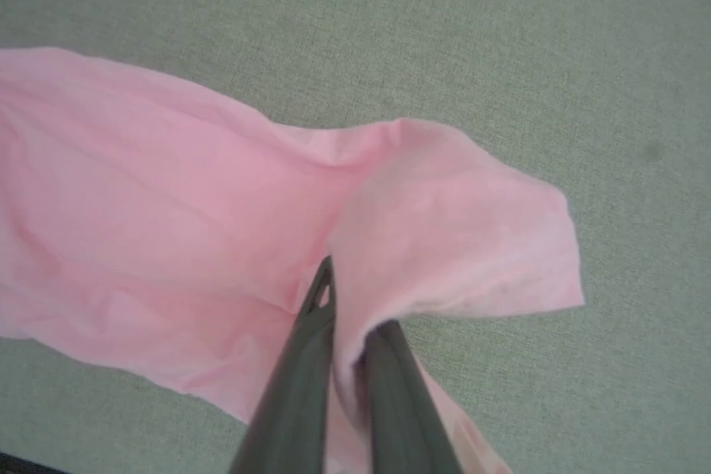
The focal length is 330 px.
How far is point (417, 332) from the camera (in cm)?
18.1
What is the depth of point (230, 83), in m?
0.17
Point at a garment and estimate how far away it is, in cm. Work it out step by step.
Location: (132, 214)
Endpoints: (204, 398), (260, 113)
Size in pixels = √((260 - 204)² + (398 - 113)²) = 290 px
Physical size ≈ 14.3 cm
Distance = focal length · physical size / size in pixels = 330 · 14.3 / 290 = 16.3 cm
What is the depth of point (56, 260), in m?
0.15
